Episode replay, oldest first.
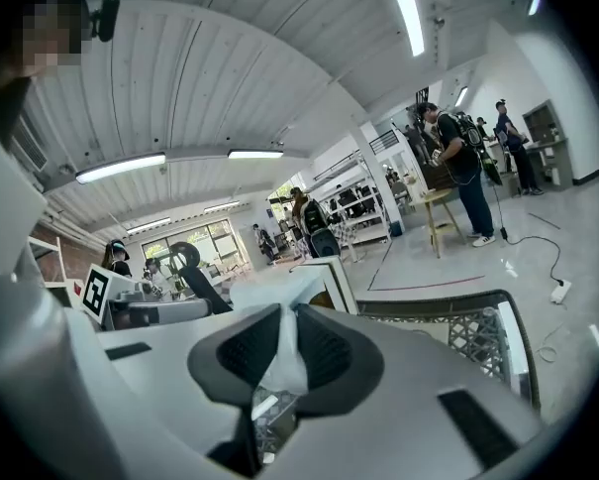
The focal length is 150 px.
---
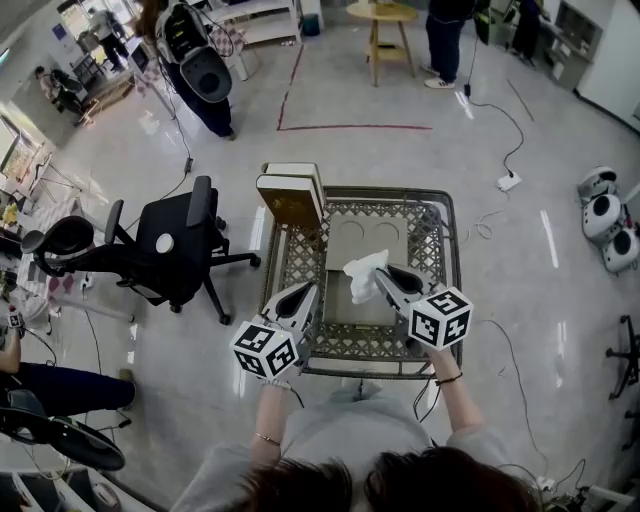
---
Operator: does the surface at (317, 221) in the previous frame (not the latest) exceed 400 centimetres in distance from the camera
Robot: No
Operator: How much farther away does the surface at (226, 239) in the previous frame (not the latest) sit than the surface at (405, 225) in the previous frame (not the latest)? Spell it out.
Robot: One hundred forty-nine centimetres
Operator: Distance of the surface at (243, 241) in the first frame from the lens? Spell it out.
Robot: Four hundred fifty-eight centimetres
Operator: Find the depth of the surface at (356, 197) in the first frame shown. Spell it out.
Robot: Three hundred thirty-seven centimetres
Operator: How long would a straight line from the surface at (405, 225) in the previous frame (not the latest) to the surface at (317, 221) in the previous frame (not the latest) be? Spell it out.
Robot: Two hundred fifty-eight centimetres
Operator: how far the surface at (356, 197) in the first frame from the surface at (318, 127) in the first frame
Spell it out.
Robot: One hundred eighty-three centimetres
